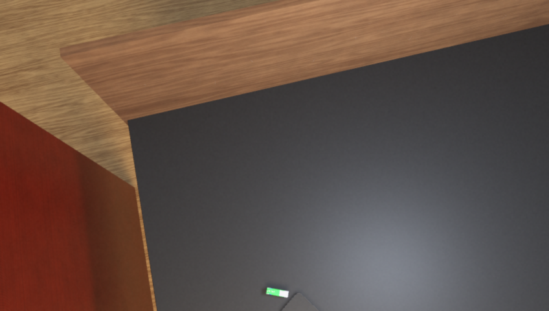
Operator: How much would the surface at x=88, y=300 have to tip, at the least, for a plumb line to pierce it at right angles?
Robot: 90 deg.
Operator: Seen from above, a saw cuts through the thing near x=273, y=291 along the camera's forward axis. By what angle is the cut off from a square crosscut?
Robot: 10 deg.
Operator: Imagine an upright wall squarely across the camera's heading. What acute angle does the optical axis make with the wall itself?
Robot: 16 deg.
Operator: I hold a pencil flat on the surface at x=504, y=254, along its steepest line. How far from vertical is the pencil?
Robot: 90 deg.
